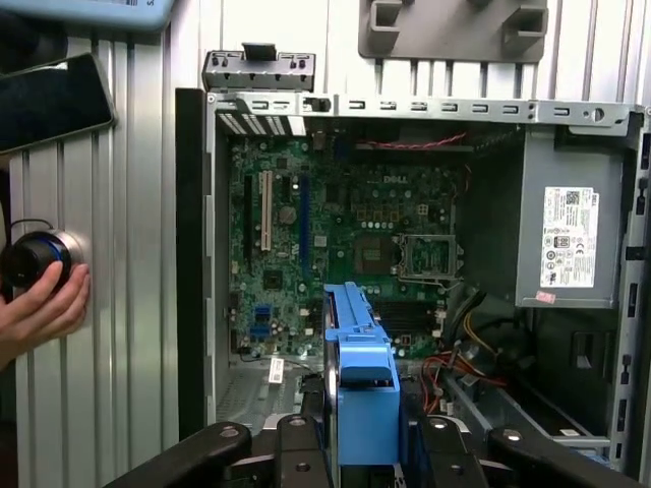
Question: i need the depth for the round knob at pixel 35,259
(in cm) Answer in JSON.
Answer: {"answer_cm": 42.0}

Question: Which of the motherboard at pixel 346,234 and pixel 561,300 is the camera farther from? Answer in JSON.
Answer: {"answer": "motherboard at pixel 346,234"}

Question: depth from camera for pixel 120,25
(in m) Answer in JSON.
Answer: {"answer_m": 0.418}

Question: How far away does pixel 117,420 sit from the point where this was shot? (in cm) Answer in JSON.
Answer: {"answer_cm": 48.7}

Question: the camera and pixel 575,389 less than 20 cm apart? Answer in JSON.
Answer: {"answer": false}

